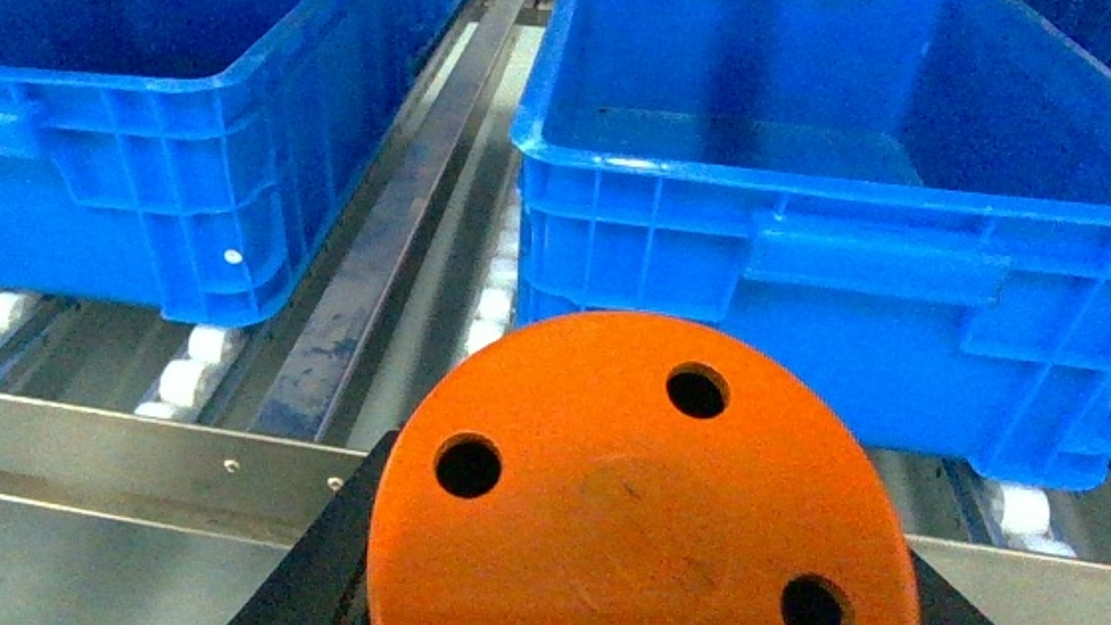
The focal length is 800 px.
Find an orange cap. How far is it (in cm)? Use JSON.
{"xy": [635, 534], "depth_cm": 6.5}
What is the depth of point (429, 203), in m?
0.58
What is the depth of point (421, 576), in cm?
6.5
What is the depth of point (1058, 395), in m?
0.37
